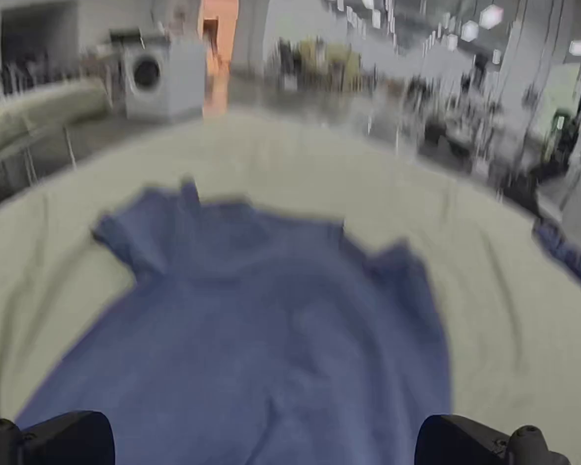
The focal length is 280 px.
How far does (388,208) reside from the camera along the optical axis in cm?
46.7

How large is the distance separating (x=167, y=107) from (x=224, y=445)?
8.821 ft

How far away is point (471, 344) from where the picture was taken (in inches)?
10.71

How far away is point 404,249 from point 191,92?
2.742 metres

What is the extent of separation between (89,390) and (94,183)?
0.345m

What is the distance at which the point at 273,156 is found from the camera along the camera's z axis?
21.13 inches

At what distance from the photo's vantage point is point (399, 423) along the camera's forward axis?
18.3 cm

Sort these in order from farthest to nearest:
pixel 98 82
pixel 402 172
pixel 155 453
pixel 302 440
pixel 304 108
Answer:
pixel 304 108
pixel 98 82
pixel 402 172
pixel 302 440
pixel 155 453

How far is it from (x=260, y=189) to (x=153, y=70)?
2.483 meters

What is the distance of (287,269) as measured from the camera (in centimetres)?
29.6

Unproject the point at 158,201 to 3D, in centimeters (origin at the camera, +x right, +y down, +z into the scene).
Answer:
(-16.7, -4.4, 33.2)

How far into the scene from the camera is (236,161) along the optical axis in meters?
0.496

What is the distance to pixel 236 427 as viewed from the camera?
0.544 ft

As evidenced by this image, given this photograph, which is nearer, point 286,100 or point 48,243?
point 48,243

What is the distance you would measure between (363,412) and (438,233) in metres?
0.353

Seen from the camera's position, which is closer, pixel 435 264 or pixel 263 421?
pixel 263 421

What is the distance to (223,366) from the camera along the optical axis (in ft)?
0.660

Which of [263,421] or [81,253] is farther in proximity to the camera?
[81,253]

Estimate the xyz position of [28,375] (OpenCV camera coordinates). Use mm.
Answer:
(-227, 112, 146)

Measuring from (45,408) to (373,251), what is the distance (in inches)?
15.57

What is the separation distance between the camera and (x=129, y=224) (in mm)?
288

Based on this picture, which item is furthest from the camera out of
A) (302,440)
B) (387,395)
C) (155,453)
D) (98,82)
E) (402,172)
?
(98,82)

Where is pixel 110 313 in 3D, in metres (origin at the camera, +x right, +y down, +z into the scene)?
(-0.165, 0.069, 0.214)
